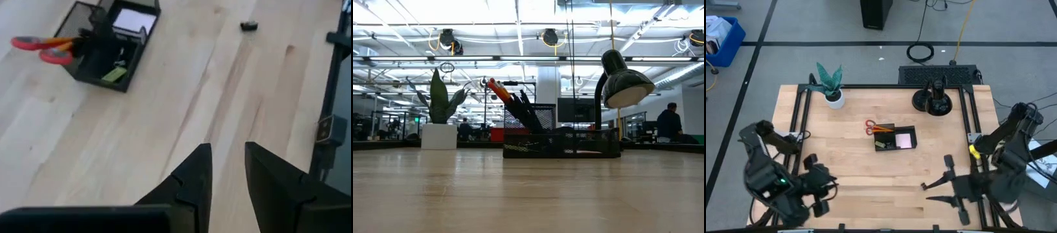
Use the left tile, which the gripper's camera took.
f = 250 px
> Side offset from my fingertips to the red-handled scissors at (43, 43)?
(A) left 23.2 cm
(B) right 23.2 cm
A
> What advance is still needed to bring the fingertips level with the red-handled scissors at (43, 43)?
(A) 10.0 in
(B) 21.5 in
A
